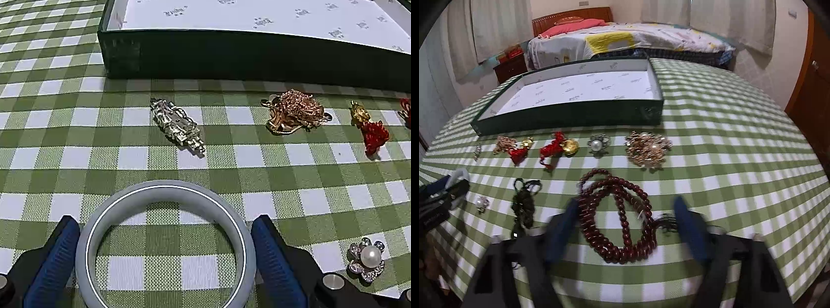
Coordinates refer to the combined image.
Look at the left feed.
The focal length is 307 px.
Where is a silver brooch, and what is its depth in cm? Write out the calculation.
Location: (177, 125)
Endpoints: (166, 138), (189, 116)
Span in pixels = √((189 - 166)² + (138 - 116)²) = 32 px
Physical span ≈ 1.7 cm
Depth = focal length × physical span / span in pixels = 307 × 1.7 / 32 = 16.3 cm
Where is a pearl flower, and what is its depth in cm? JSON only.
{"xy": [368, 259], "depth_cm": 10.8}
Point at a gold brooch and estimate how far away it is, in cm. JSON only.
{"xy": [297, 111], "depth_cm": 16.4}
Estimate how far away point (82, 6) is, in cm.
26.9
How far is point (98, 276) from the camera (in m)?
0.113
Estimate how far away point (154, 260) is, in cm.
11.8
